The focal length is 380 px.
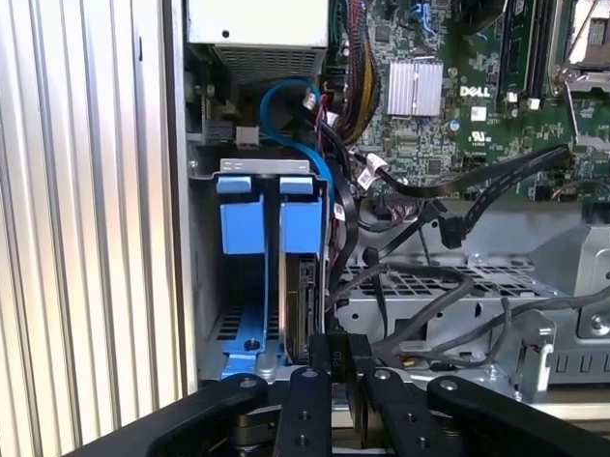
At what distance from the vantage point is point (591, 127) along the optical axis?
1.091 feet

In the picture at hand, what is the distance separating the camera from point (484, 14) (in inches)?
9.97

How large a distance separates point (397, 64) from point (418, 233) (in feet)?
0.478

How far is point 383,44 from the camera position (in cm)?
31.0

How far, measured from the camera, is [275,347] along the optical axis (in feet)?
0.781

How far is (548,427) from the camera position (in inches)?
3.31

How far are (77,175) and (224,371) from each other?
0.235m

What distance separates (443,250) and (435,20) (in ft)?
0.647

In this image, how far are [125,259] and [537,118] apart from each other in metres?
0.387

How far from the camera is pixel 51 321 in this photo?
1.161ft

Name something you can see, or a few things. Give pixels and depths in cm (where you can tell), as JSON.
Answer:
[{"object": "blue cable", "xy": [264, 114]}, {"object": "disk", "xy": [306, 296], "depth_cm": 20.9}, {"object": "cage among loose black wires", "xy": [488, 278]}]

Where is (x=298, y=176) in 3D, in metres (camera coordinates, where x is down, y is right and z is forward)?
(-0.026, -0.003, 0.194)

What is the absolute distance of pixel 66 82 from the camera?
1.048ft

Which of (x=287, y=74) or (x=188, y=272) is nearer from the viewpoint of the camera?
(x=188, y=272)

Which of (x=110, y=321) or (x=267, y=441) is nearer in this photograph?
(x=267, y=441)

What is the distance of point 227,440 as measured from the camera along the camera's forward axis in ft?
0.340

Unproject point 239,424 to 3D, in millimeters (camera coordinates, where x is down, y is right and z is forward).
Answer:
(54, -18, 103)

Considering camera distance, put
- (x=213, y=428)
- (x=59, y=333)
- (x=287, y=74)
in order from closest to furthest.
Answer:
(x=213, y=428)
(x=287, y=74)
(x=59, y=333)
